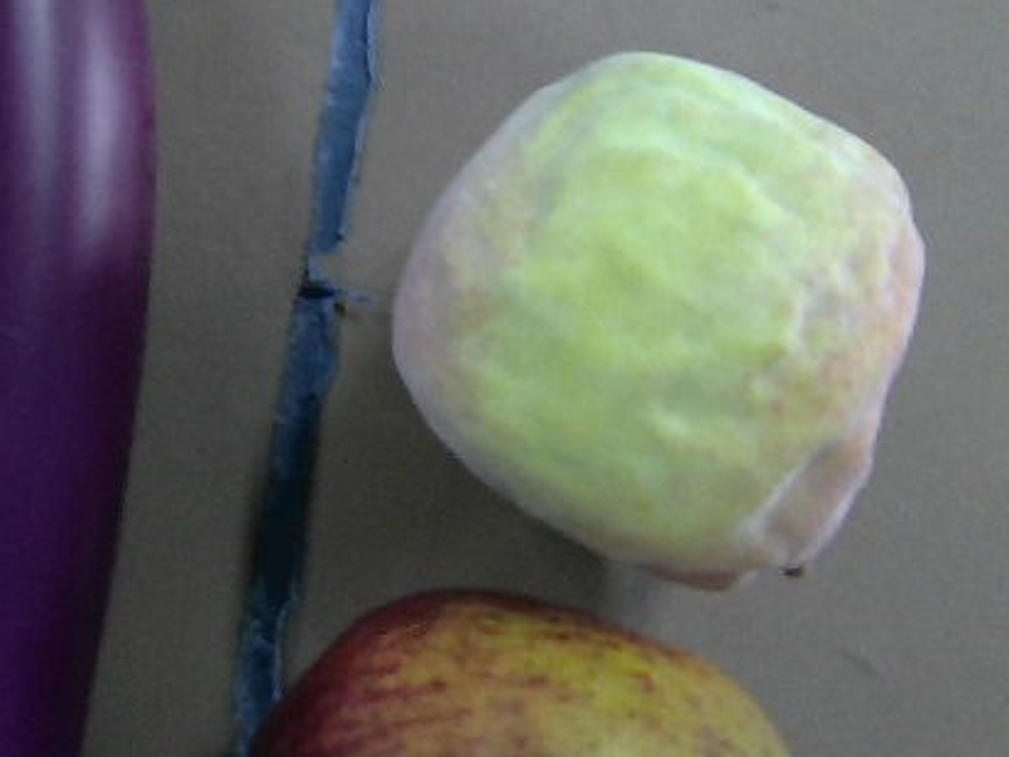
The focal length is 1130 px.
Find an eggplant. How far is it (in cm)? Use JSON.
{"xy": [18, 155], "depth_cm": 17.2}
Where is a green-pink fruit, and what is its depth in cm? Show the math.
Location: (660, 290)
Edges: (444, 192), (878, 426)
Size in pixels = √((878 − 444)² + (426 − 192)²) = 493 px
True size ≈ 6.3 cm
Distance = focal length × true size ÷ size in pixels = 1130 × 6.3 ÷ 493 = 14.4 cm
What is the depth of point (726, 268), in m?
0.138
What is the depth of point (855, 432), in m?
0.139
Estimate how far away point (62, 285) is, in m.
0.171
